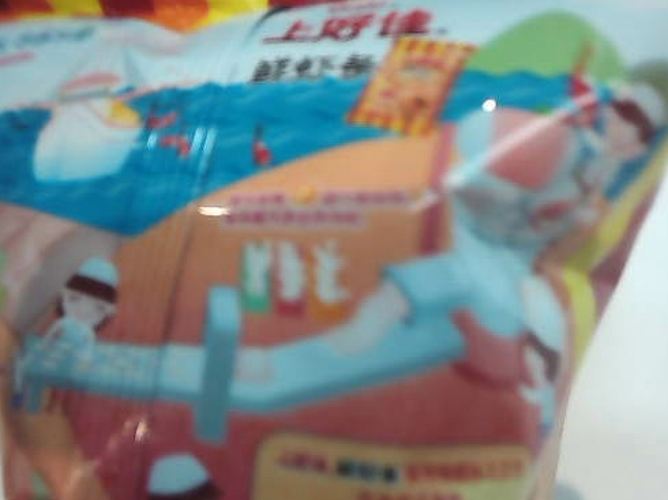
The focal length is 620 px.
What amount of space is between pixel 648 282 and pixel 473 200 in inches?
5.84

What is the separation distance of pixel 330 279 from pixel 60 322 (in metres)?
0.033

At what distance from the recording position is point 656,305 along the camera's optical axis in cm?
18.5

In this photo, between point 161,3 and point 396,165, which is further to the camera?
point 161,3

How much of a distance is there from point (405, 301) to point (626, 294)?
0.150 meters

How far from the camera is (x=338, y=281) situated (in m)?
0.062

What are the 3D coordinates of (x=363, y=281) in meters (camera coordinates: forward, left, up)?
(0.062, -0.003, -0.003)

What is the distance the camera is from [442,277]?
62 millimetres

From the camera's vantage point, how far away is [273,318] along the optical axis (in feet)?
0.206

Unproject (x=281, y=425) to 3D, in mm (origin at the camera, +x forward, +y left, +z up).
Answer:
(62, 5, -18)

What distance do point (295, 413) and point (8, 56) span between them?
7.8 centimetres

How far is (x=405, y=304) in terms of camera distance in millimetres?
62

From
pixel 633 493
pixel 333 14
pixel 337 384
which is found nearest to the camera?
pixel 337 384

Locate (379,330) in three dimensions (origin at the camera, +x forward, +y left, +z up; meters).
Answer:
(0.062, -0.005, -0.008)

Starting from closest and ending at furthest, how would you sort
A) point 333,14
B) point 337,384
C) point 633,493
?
point 337,384 → point 333,14 → point 633,493

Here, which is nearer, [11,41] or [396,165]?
[396,165]

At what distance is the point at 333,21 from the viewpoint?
0.266 feet

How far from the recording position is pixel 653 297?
18.6cm

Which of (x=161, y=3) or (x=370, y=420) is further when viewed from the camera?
(x=161, y=3)

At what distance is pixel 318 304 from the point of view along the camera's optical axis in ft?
0.204

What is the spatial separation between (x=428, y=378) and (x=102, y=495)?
37mm

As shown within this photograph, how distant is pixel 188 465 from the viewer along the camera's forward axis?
0.063 meters
